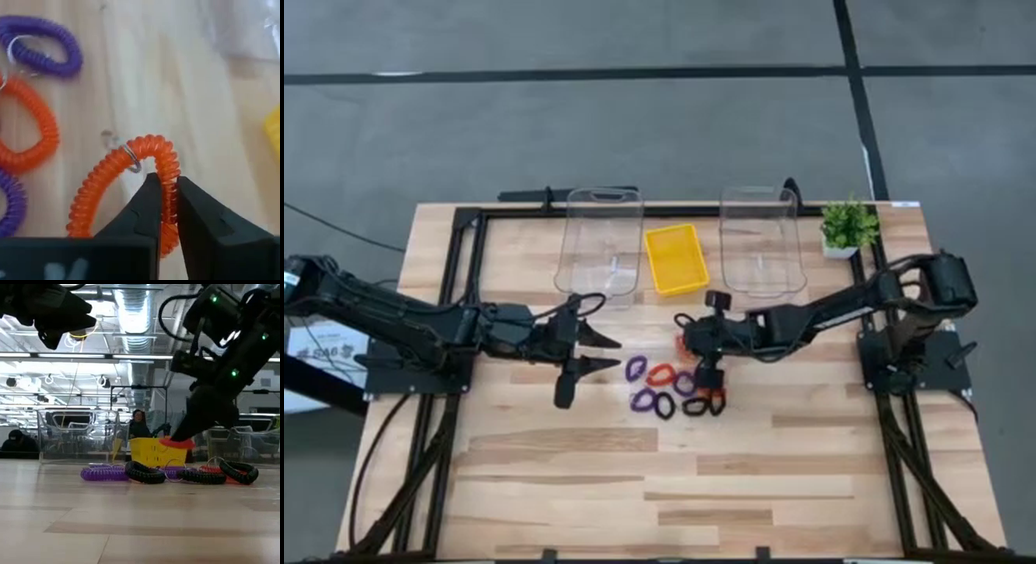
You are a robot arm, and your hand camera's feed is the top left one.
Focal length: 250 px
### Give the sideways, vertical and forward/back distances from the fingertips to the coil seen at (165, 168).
left: 1 millimetre; up: 8 millimetres; back: 1 millimetre

